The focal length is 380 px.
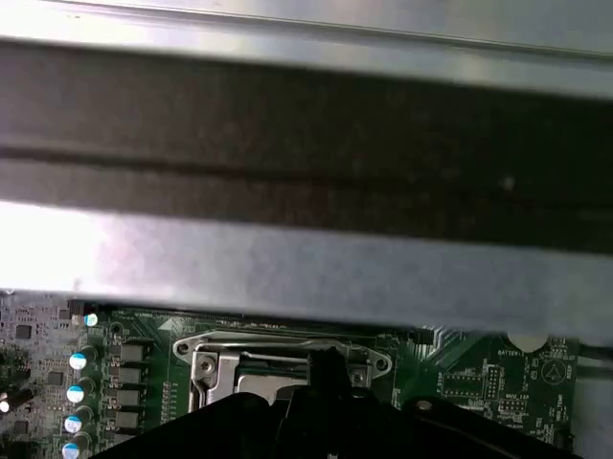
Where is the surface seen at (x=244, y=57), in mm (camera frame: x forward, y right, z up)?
(192, -30, 91)

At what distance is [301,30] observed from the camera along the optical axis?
0.19 metres

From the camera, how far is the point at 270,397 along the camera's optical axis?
0.556 feet

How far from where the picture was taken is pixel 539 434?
183mm

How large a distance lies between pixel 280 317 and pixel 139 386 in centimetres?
7.3

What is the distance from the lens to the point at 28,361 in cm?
17.6

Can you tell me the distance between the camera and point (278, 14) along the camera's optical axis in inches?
7.61

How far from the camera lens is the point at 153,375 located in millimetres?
178

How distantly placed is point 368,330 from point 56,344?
146mm

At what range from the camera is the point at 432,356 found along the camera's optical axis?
181mm

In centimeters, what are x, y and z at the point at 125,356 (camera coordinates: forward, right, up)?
(17.1, -8.1, -5.4)

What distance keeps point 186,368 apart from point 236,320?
0.03m

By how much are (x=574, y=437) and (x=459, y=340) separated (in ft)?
0.24

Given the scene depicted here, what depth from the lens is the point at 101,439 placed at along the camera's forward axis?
17.8cm

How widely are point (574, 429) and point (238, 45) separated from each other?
0.27 m

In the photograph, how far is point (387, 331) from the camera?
7.00 inches

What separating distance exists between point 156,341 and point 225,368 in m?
0.04

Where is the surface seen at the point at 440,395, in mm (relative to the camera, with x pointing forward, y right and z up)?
(181, 65, -76)
